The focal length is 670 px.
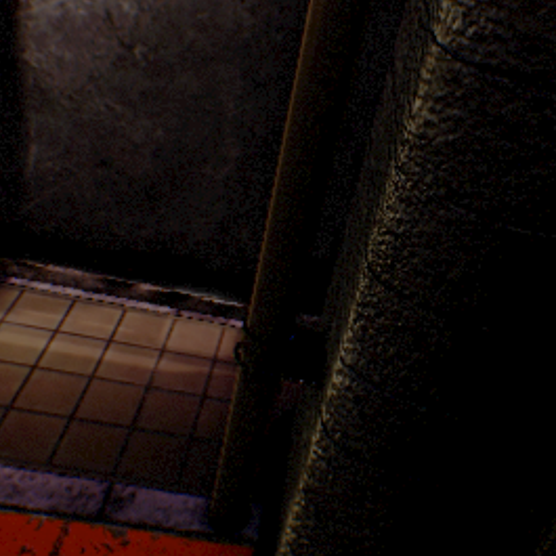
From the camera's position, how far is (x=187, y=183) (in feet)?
15.4

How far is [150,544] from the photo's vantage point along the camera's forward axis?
146 inches

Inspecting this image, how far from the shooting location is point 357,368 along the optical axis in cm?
245

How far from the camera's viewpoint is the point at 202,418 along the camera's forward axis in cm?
437

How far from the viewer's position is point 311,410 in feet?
10.5

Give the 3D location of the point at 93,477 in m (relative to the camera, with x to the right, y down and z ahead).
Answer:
(-0.96, 1.07, 3.96)

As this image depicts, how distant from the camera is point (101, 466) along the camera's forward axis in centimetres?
402

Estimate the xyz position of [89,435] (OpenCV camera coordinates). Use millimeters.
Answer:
(-1038, 891, 4177)

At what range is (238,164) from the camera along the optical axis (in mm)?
4542

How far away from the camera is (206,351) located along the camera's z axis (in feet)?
15.9

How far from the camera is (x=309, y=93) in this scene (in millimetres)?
2269

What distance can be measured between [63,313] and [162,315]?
64 centimetres

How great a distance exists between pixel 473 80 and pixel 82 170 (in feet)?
11.4

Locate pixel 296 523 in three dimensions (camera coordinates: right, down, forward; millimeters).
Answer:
(112, 1095, 3111)

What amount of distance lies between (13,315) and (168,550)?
2019 mm
